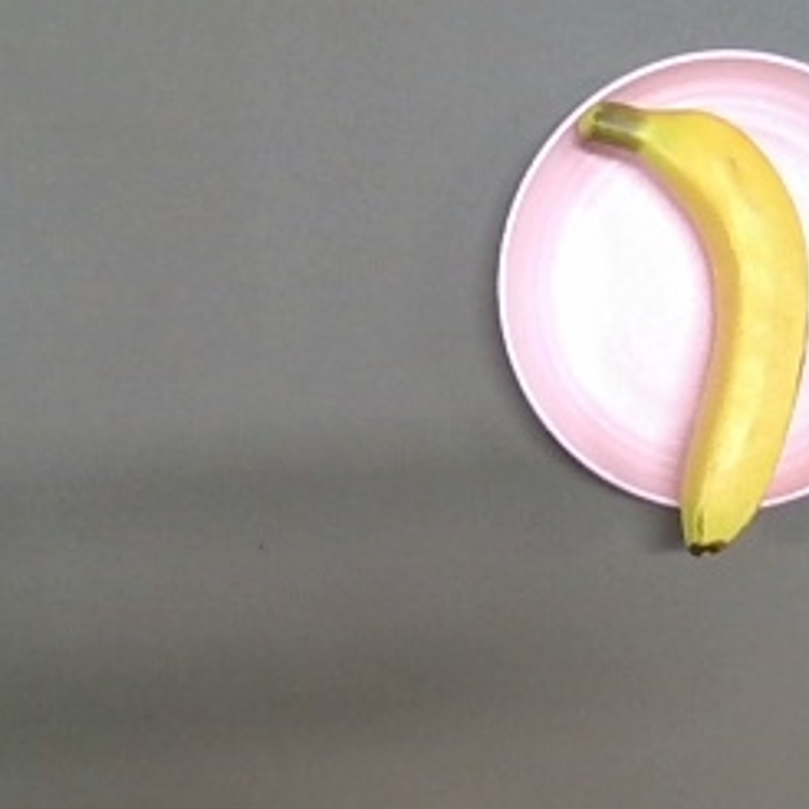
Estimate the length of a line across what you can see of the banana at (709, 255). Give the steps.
True span ~ 16.1 cm
Edge pixels: (671, 108), (769, 480)
Span in pixels = sqrt((769 - 671)**2 + (480 - 108)**2) = 385 px
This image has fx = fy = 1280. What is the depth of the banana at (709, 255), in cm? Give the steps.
Distance from the camera = focal length * true span / span in pixels = 1280 * 16.1 / 385 = 53.5 cm
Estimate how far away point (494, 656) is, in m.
0.61
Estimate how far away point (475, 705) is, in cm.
61.7
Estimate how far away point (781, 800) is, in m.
0.62
